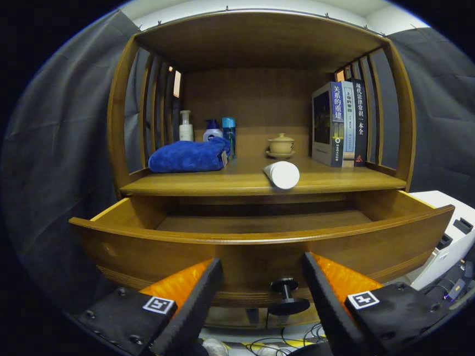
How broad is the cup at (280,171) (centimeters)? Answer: 4.1 centimeters
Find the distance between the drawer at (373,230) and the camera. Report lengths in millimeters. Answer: 146 millimeters
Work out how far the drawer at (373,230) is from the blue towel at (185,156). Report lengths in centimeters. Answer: 39.8 centimeters
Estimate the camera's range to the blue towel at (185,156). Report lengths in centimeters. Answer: 39.0 centimeters
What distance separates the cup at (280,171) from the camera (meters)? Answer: 0.247 meters
